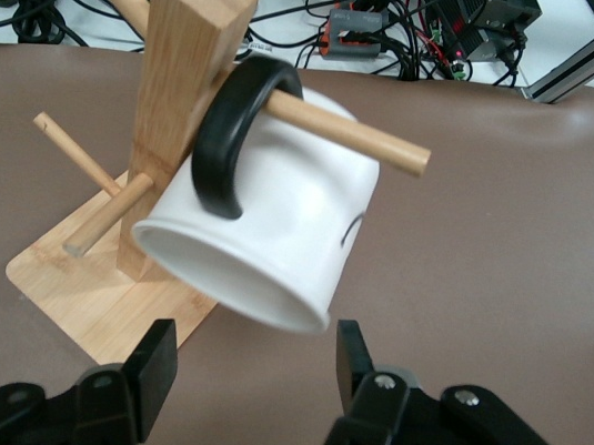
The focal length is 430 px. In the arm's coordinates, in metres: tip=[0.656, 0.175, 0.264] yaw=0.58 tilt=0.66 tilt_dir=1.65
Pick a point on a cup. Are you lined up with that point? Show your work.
Cup: pixel (267, 242)
Going straight down, the gripper lands at: (172, 390)
Gap right in the image: about -0.003 m
Gap up in the image: about 0.037 m
Image right, in the arm's axes = (cos(yaw), sin(yaw)) = (cos(0.58), sin(0.58)) = (0.836, 0.548)
Image up, in the arm's axes = (-sin(yaw), cos(yaw)) = (-0.548, 0.836)
Move = gap right * image right + gap up * image up = -0.003 * (0.836, 0.548) + 0.037 * (-0.548, 0.836) = (-0.023, 0.029) m
Target = tip + move = (0.656, 0.175) + (-0.023, 0.029) = (0.633, 0.204) m
Distance to move = sqrt((-0.023)^2 + 0.029^2) = 0.037 m
Lined up (within 0.02 m)? 0.037 >= 0.02, so no
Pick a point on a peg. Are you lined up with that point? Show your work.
Peg: pixel (352, 137)
Going straight down, the gripper lands at: (172, 390)
Gap right in the image: about 0.016 m
Gap up in the image: about 0.063 m
Image right, in the arm's axes = (cos(yaw), sin(yaw)) = (cos(0.58), sin(0.58)) = (0.836, 0.548)
Image up, in the arm's axes = (-sin(yaw), cos(yaw)) = (-0.548, 0.836)
Move = gap right * image right + gap up * image up = 0.016 * (0.836, 0.548) + 0.063 * (-0.548, 0.836) = (-0.021, 0.061) m
Target = tip + move = (0.656, 0.175) + (-0.021, 0.061) = (0.635, 0.236) m
Distance to move = sqrt((-0.021)^2 + 0.061^2) = 0.065 m
Lined up (within 0.02 m)? 0.065 >= 0.02, so no
